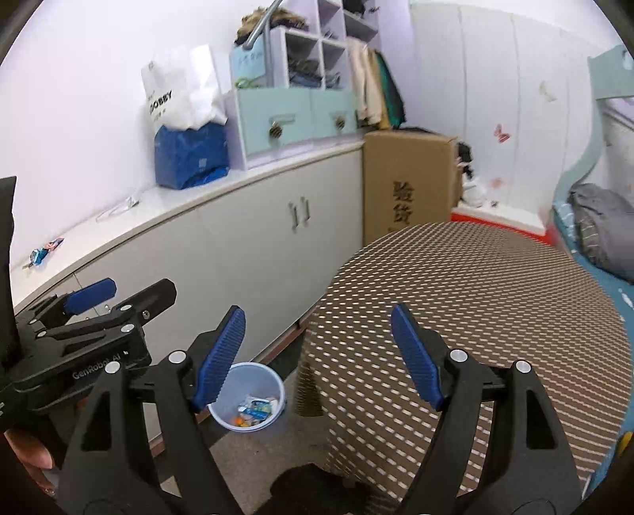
Query: In this picture, how far from the camera is the point at (x=229, y=103)? (Unit: millimeters)
Result: 702 millimeters.
Query: In this picture, how far from the camera is the point at (x=400, y=327)? (Unit: millimeters)
Result: 102 millimeters.
Query: In this picture, how far from the camera is the point at (x=516, y=208)? (Unit: millimeters)
Result: 1281 millimeters.
Query: In this picture, how far from the camera is the point at (x=171, y=121)? (Unit: millimeters)
Result: 607 millimeters.
